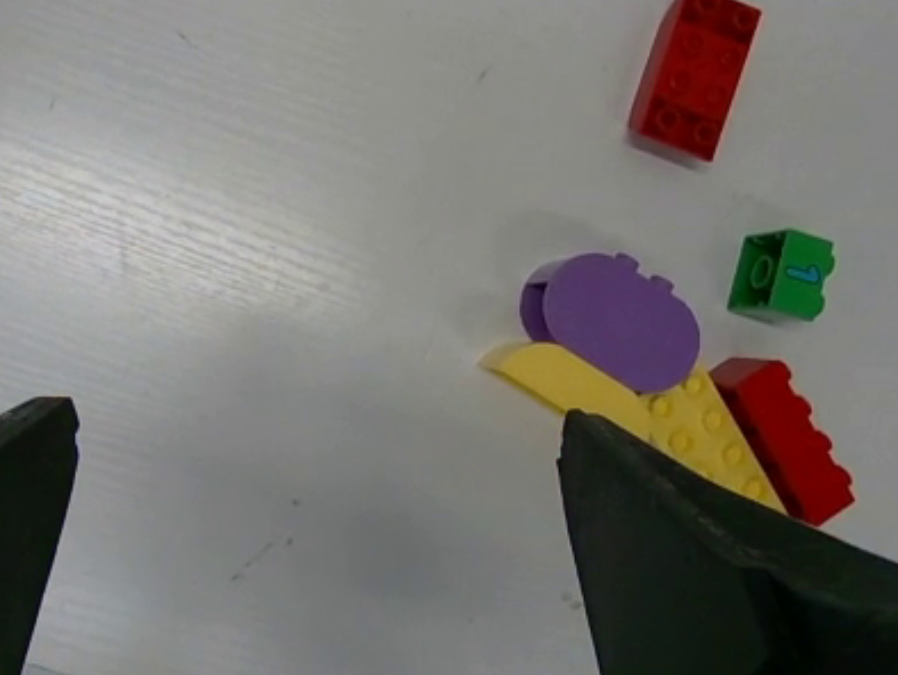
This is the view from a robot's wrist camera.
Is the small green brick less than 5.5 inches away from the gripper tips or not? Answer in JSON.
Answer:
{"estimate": false}
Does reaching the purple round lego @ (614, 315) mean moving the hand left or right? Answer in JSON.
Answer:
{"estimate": "right"}
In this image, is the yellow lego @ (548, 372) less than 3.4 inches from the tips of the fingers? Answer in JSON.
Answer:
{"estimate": false}
